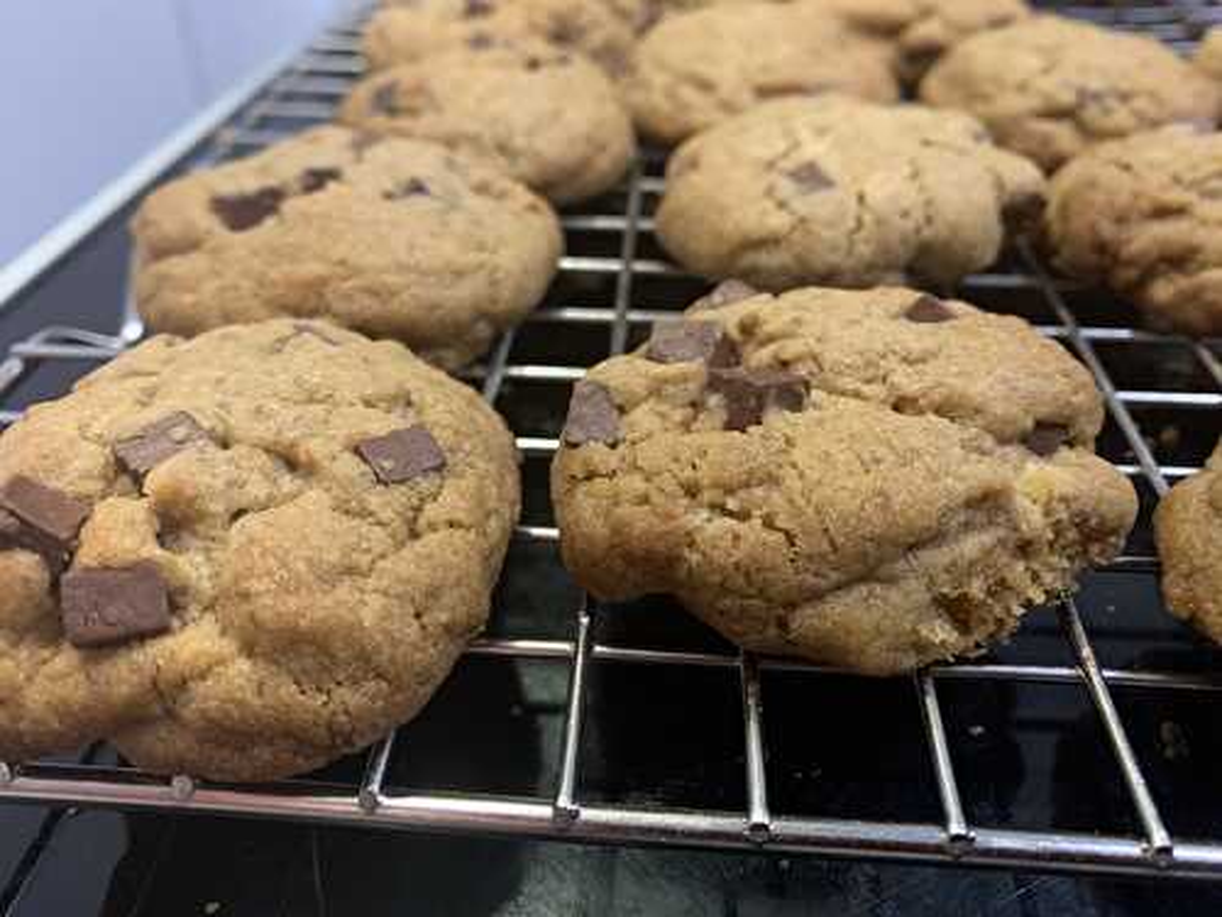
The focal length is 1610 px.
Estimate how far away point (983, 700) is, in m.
0.213
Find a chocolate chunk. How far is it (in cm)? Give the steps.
Location: (113, 605)
Endpoints: (59, 612), (167, 597)
Size in pixels = sqrt((167 - 59)**2 + (612 - 597)**2) = 109 px
Actual size ~ 1.3 cm
Distance from the camera = focal length * actual size / size in pixels = 1610 * 1.3 / 109 = 19.2 cm
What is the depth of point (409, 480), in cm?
20.8
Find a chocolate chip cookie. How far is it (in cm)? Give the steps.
Location: (841, 475)
Endpoints: (553, 470), (1130, 485)
Size in pixels = sqrt((1130 - 553)**2 + (485 - 470)**2) = 577 px
Actual size ~ 7.4 cm
Distance from the camera = focal length * actual size / size in pixels = 1610 * 7.4 / 577 = 20.6 cm
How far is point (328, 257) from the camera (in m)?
0.253
